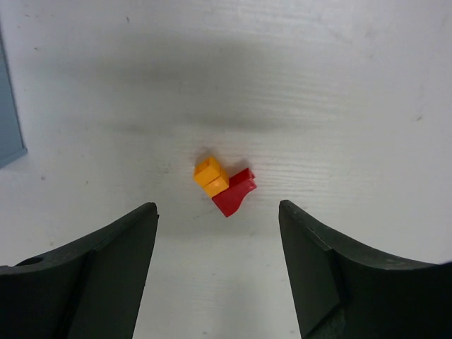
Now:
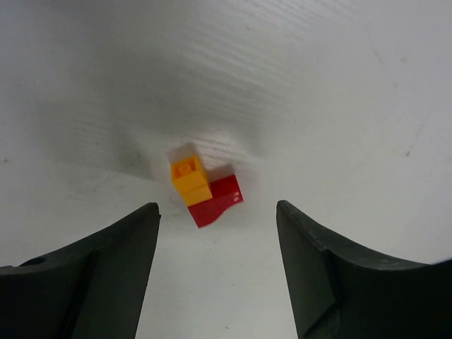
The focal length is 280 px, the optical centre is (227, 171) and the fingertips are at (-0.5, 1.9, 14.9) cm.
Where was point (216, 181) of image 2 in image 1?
[234, 175]
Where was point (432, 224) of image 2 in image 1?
out of view
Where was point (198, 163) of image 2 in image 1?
[213, 160]
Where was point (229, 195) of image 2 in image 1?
[243, 184]
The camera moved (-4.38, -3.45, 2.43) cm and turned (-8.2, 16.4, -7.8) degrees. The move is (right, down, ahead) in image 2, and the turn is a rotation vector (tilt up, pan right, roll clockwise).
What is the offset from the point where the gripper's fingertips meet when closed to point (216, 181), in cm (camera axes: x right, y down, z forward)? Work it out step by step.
Match in image 1: (234, 175)
Lens distortion: small
Corrected for the turn = (234, 175) rotated by (8.2, -16.4, 7.8) degrees = (154, 129)
Disparity in x = 154 - 216 = -62 px
Pixels from centre = 154 - 227 = -73 px
Depth = (focal length * move right - pixels from centre * move ahead) / disparity = (280 * (-4.38) - (-73) * 2.43) / (-62) = (-1226.4 - (-177.39)) / (-62) = -1049.01 / (-62) = 16.9 cm
Right of the camera = (x - centre x) * depth / focal length = (216 - 227) * 16.9 / 280 = -0.7 cm
Down from the camera = (y - centre y) * depth / focal length = (181 - 171) * 16.9 / 280 = 0.6 cm
Offset = (right, down, depth) - fingertips = (-0.7, 0.6, 16.9) - (-0.5, 1.9, 14.9) = (-0.2, -1.3, 2.0) cm
Between the fingers? no
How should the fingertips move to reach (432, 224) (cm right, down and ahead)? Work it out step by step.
Match in image 1: out of view, so can't triangulate
Depth ~ 24.4 cm
Right of the camera ~ 18.2 cm
Down from the camera ~ 4.7 cm
Offset = (right, down, depth) - fingertips = (18.2, 4.7, 24.4) - (-0.5, 1.9, 14.9) = (18.7, 2.8, 9.5) cm
Between the fingers? no
